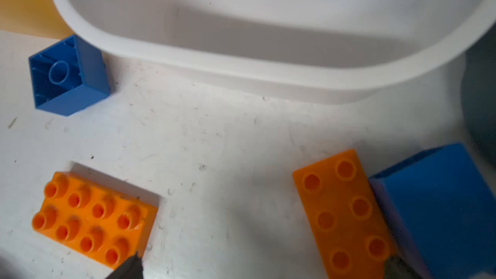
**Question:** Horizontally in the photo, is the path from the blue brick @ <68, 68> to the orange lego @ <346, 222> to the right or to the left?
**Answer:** right

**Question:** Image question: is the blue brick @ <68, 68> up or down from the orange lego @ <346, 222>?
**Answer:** up

